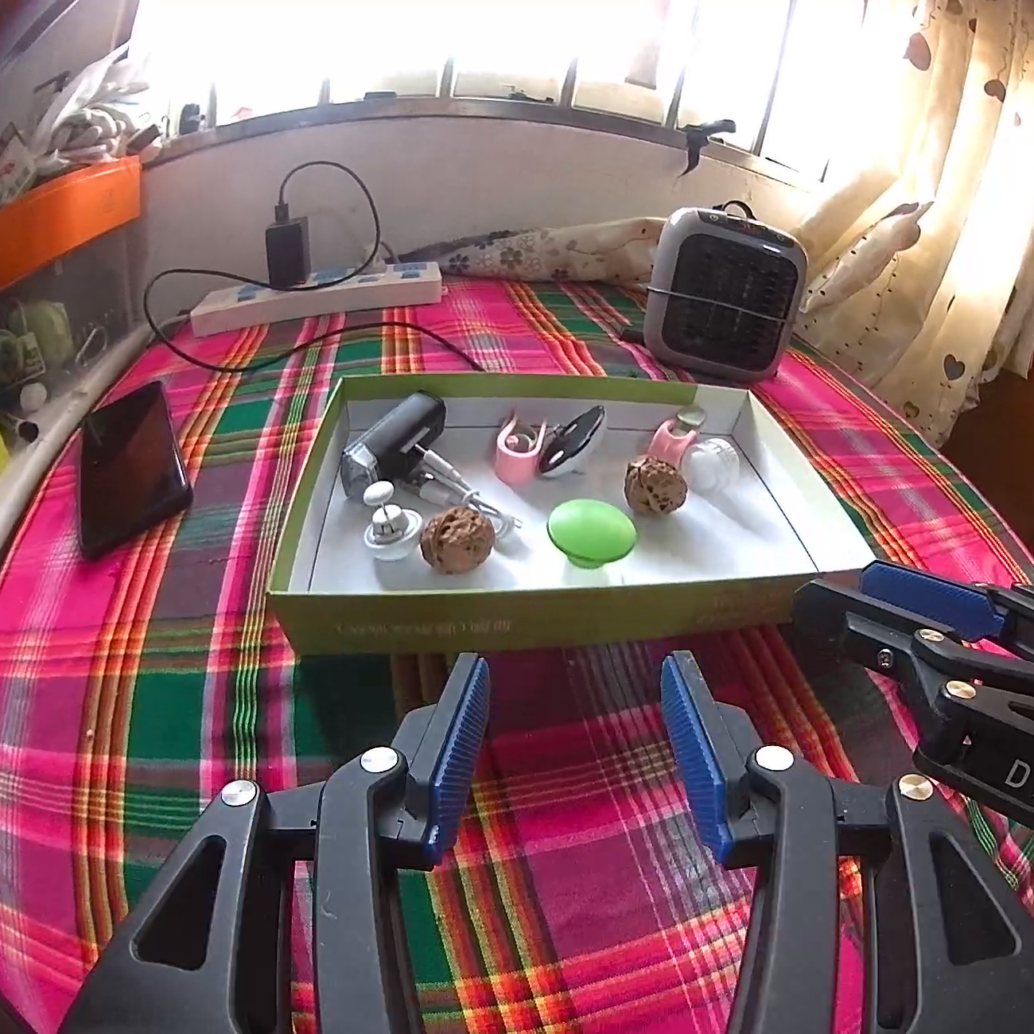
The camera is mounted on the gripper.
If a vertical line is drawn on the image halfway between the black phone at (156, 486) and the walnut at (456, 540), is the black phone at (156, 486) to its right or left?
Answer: left
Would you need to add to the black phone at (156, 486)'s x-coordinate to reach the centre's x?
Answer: yes
